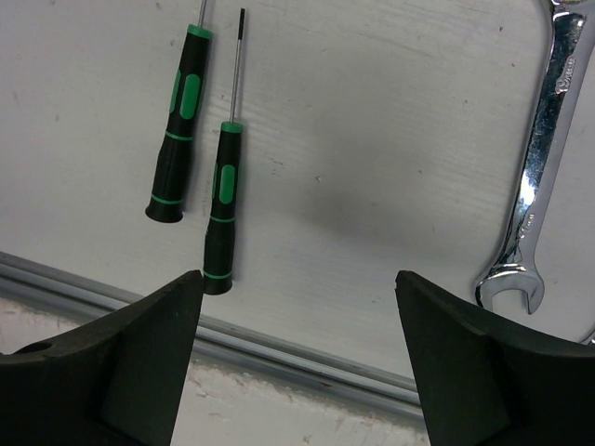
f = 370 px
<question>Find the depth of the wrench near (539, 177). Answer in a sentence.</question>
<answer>It's 0.166 m away.</answer>
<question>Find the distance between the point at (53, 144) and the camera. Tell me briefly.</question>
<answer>Close to 0.203 m.</answer>
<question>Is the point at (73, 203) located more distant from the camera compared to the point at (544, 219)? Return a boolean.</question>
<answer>true</answer>
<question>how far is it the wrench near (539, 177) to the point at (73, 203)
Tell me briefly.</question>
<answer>Close to 0.252 m.</answer>
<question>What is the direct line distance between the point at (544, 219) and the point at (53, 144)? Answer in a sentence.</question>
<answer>They're about 0.262 m apart.</answer>
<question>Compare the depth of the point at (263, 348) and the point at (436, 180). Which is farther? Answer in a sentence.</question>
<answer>The point at (263, 348) is deeper.</answer>
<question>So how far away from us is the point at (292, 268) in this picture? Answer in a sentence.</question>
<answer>I'd say 0.212 m.</answer>
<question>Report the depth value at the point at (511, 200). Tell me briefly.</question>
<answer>Estimated at 0.175 m.</answer>
